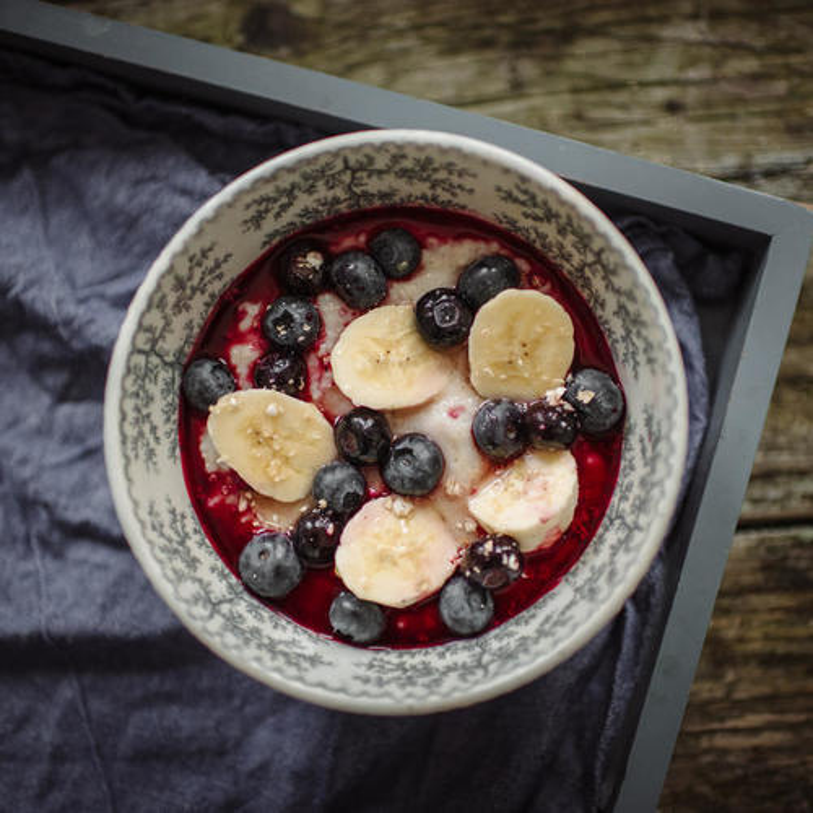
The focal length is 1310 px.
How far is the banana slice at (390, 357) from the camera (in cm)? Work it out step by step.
Endpoints: (329, 363), (451, 363)
Real size ≈ 3.4 cm
Apparent size = 451 - 329 = 122 px
Distance = focal length × real size / apparent size = 1310 × 3.4 / 122 = 36.5 cm
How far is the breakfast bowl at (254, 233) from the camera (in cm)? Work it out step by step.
Endpoints: (393, 129), (397, 716)
Real size ≈ 15.7 cm
Apparent size = √((397 - 393)² + (716 - 129)²) = 587 px
Distance = focal length × real size / apparent size = 1310 × 15.7 / 587 = 35.0 cm
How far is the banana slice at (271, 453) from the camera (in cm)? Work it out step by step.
Endpoints: (209, 439), (334, 439)
Real size ≈ 3.5 cm
Apparent size = 334 - 209 = 125 px
Distance = focal length × real size / apparent size = 1310 × 3.5 / 125 = 36.7 cm
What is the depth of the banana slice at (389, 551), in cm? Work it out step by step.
Endpoints: (334, 553), (459, 553)
Real size ≈ 3.4 cm
Apparent size = 459 - 334 = 125 px
Distance = focal length × real size / apparent size = 1310 × 3.4 / 125 = 35.6 cm
